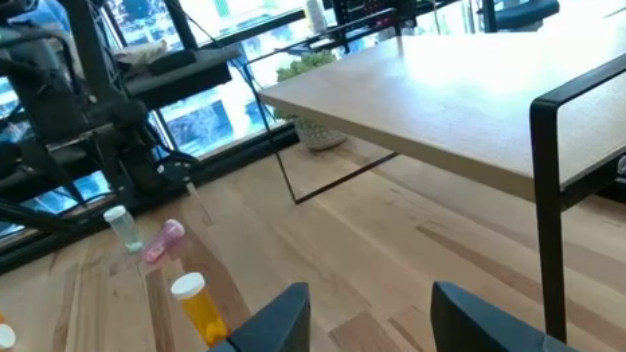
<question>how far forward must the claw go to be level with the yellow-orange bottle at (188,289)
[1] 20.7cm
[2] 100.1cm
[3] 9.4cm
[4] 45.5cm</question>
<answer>[1] 20.7cm</answer>
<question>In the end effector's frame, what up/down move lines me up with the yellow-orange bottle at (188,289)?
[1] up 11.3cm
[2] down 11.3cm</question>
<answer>[2] down 11.3cm</answer>
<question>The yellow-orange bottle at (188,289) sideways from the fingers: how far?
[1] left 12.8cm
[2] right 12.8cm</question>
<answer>[1] left 12.8cm</answer>
